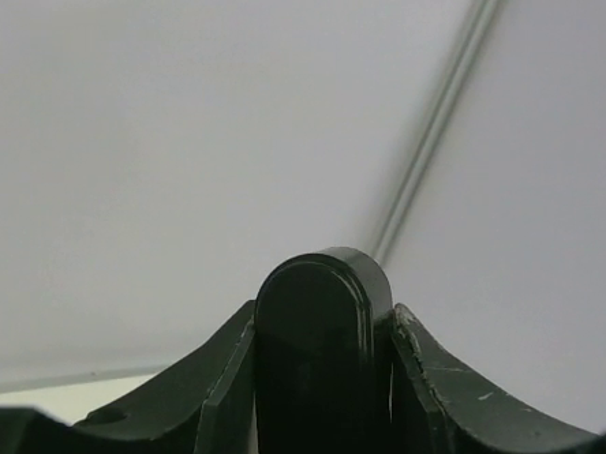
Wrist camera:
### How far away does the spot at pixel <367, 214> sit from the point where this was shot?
Approx. 859 mm.

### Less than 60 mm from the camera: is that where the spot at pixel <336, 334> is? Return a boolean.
False

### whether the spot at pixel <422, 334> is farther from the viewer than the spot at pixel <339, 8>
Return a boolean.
False

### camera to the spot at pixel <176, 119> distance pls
Approx. 581 mm.

